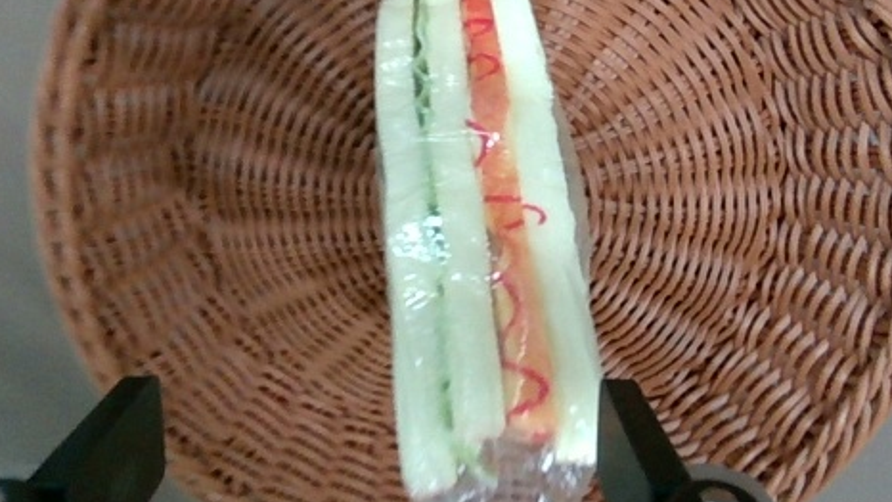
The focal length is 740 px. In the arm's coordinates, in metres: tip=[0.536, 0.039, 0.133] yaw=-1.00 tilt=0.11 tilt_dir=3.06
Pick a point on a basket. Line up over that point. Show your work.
Basket: at (207, 161)
Where the gripper would land: (397, 342)
Gap right in the image: about -0.084 m
Gap up in the image: about 0.019 m
Image right, in the arm's axes = (cos(yaw), sin(yaw)) = (cos(-1.00), sin(-1.00)) = (0.540, -0.841)
Image up, in the arm's axes = (-sin(yaw), cos(yaw)) = (0.841, 0.540)
Move = gap right * image right + gap up * image up = -0.084 * (0.540, -0.841) + 0.019 * (0.841, 0.540) = (-0.029, 0.081) m
Goal = tip + move = (0.536, 0.039) + (-0.029, 0.081) = (0.507, 0.120) m
Length of the move = sqrt((-0.029)^2 + 0.081^2) = 0.086 m
Lined up before the move (within 0.02 m)? 0.086 >= 0.02, so no
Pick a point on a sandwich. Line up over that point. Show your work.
Sandwich: at (485, 278)
Where the gripper would land: (397, 342)
Gap right in the image: about 0.021 m
Gap up in the image: about 0.015 m
Image right, in the arm's axes = (cos(yaw), sin(yaw)) = (cos(-1.00), sin(-1.00)) = (0.540, -0.841)
Image up, in the arm's axes = (-sin(yaw), cos(yaw)) = (0.841, 0.540)
Move = gap right * image right + gap up * image up = 0.021 * (0.540, -0.841) + 0.015 * (0.841, 0.540) = (0.024, -0.010) m
Goal = tip + move = (0.536, 0.039) + (0.024, -0.010) = (0.560, 0.029) m
Length of the move = sqrt(0.024^2 + (-0.010)^2) = 0.026 m
Lined up before the move (within 0.02 m)? 0.026 >= 0.02, so no
